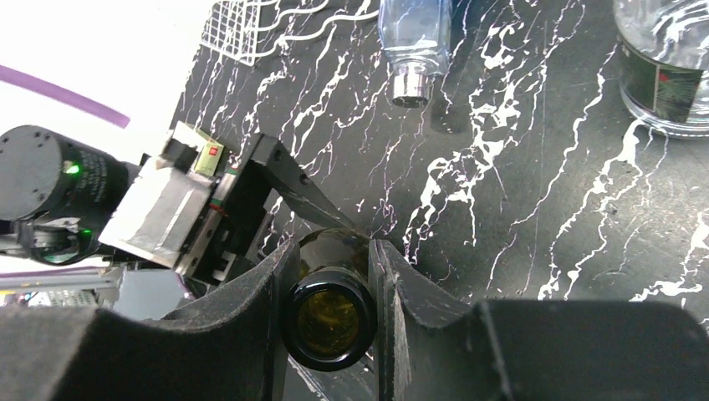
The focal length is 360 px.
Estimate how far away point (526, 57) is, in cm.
31.5
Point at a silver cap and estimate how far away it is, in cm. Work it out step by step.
Pixel: (412, 91)
Edges: (393, 89), (429, 89)
Apparent size = 429 − 393 = 36 px
Actual size ≈ 3.2 cm
Distance = focal length × actual size ÷ apparent size = 360 × 3.2 ÷ 36 = 32.0 cm
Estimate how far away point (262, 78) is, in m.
0.545
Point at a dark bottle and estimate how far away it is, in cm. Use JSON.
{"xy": [328, 319], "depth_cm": 11.8}
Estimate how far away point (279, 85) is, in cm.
51.9
